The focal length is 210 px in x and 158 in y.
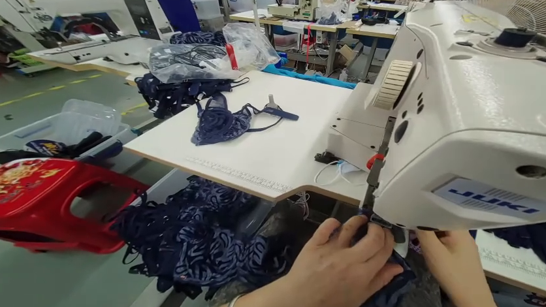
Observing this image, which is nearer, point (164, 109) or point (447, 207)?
point (447, 207)

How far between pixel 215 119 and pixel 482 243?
67.5cm

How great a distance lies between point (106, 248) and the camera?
1.205 meters

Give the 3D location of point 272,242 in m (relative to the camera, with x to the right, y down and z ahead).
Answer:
(0.006, 0.279, 0.551)

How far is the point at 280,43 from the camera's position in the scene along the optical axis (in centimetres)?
331.4

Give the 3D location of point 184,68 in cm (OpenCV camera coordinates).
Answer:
(-27.0, -34.8, 65.1)

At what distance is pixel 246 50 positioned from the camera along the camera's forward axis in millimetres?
780

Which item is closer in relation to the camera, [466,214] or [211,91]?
[466,214]

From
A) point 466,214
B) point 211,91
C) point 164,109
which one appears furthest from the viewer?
point 164,109

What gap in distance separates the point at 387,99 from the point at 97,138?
1.712m

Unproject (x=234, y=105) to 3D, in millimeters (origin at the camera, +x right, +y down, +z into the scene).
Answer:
(-123, -208, 686)

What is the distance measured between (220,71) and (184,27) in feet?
1.796

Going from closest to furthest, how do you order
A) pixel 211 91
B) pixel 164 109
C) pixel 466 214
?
pixel 466 214 → pixel 211 91 → pixel 164 109

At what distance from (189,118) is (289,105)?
29.8 cm

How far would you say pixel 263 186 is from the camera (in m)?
0.471

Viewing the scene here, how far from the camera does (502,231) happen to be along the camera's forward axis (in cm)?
34.6

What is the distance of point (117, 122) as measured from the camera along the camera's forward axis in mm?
1464

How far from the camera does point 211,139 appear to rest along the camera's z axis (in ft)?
1.864

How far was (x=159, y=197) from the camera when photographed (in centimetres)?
99.5

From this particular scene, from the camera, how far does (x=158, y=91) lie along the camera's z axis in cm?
76.1

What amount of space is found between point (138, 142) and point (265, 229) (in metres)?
0.458

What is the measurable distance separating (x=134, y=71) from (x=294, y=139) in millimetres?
859
